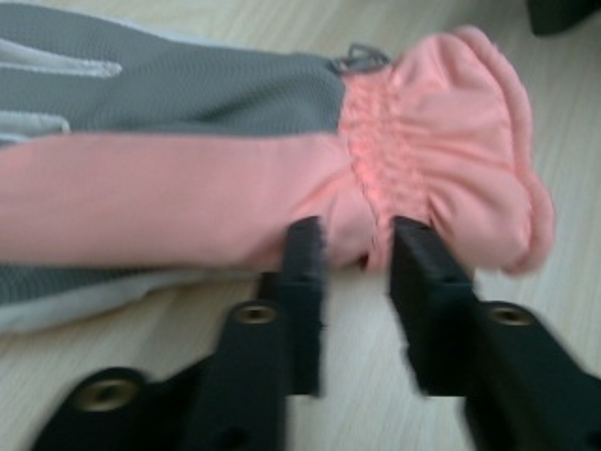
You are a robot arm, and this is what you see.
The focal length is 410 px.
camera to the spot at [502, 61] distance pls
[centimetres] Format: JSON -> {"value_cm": 13.6}
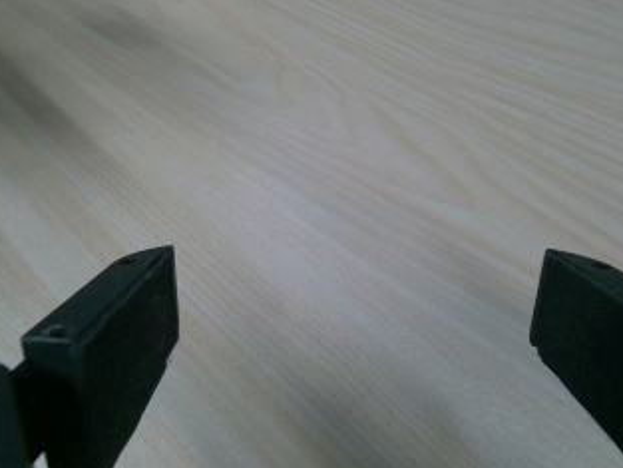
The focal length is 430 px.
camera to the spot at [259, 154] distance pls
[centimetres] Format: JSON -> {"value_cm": 18.8}
